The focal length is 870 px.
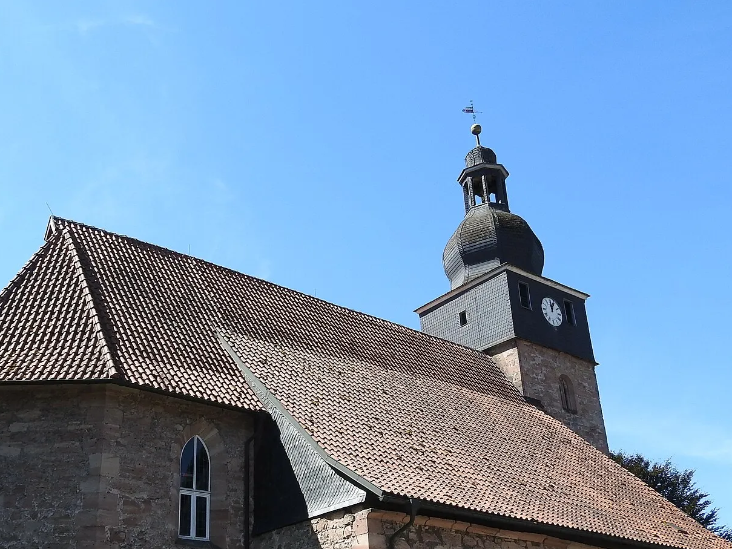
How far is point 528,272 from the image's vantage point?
2891 cm

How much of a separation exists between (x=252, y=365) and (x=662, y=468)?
73.5 feet

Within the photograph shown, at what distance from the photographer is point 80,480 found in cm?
1355

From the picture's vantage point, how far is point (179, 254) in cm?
2070

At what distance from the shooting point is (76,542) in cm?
1302

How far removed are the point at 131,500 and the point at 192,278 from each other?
7.06 metres

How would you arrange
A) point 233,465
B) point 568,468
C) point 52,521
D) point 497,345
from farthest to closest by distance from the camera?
1. point 497,345
2. point 568,468
3. point 233,465
4. point 52,521

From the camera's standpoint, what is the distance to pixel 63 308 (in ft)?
53.1

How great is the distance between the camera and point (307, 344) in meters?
20.0

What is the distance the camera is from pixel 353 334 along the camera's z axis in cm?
2206

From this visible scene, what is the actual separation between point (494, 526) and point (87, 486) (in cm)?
705

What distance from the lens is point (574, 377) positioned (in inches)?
1110

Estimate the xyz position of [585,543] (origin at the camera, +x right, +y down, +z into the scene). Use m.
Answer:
(4.31, 5.32, 17.05)

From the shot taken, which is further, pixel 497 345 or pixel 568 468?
pixel 497 345

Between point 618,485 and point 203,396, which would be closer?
point 203,396

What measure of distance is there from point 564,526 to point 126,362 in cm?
862

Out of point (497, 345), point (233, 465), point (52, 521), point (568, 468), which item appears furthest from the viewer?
point (497, 345)

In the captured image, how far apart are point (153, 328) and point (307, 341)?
4447mm

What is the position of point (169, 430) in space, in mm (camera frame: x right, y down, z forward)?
(-3457, 2749, 14886)

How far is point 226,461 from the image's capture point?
51.0ft

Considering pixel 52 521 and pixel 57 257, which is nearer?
pixel 52 521

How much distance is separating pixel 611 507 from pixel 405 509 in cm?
754

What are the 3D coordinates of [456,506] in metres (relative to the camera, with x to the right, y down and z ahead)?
(1.50, 3.89, 14.34)
